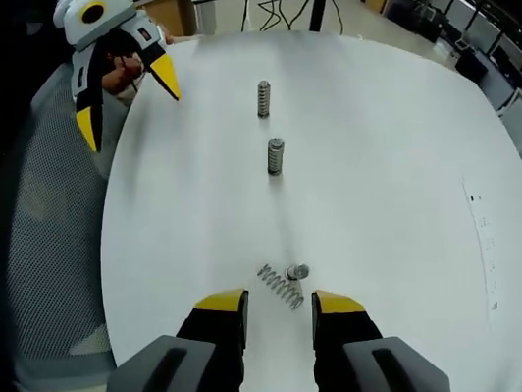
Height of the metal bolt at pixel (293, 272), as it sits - 5.8 cm.
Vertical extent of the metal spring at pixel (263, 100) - 5.6 cm.
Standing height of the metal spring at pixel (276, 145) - 5.6 cm.
